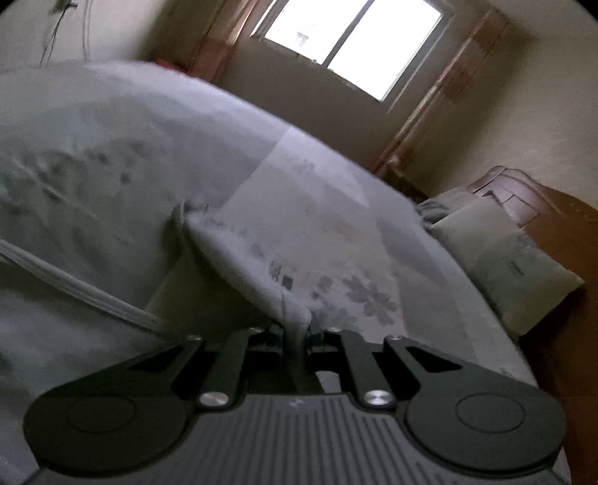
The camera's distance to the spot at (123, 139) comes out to 387 mm.
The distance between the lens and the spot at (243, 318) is 250 mm.
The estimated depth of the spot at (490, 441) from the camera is 39 mm.
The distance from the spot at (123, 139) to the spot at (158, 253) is 280 mm.
